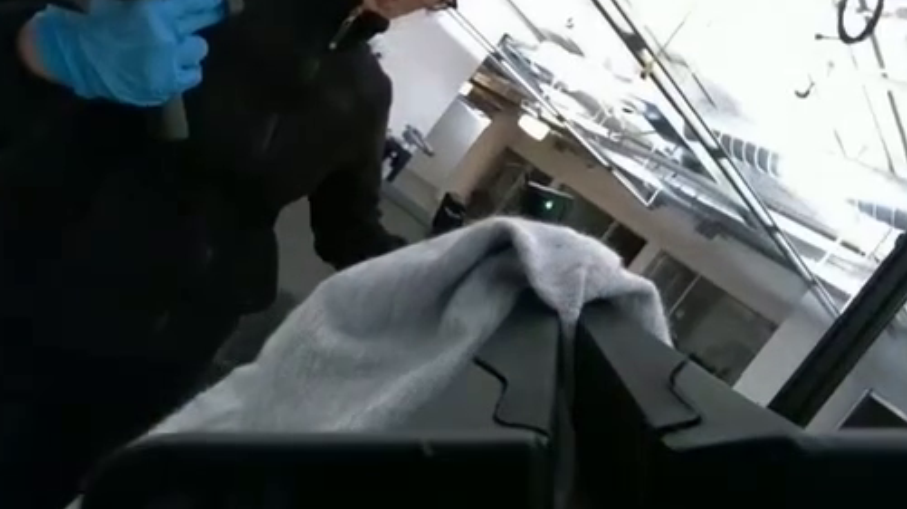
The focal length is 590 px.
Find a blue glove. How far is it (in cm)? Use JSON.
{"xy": [124, 46], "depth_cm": 37.8}
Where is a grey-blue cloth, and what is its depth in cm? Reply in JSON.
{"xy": [540, 274], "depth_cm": 9.3}
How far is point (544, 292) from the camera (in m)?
0.091
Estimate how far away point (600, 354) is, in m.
0.078
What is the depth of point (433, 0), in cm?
67.5
